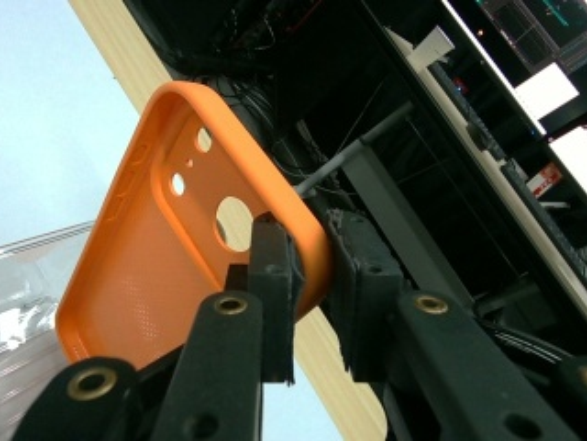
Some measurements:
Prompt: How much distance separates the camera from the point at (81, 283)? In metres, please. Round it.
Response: 0.17

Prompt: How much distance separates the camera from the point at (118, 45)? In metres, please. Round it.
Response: 0.39

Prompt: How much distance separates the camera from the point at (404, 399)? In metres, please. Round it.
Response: 0.07

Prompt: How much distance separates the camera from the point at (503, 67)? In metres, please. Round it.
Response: 1.26

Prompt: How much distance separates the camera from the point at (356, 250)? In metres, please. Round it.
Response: 0.08

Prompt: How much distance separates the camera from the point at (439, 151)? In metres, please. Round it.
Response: 1.57

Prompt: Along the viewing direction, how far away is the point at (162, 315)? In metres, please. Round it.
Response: 0.15

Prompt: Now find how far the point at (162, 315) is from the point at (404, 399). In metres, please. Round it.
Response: 0.10

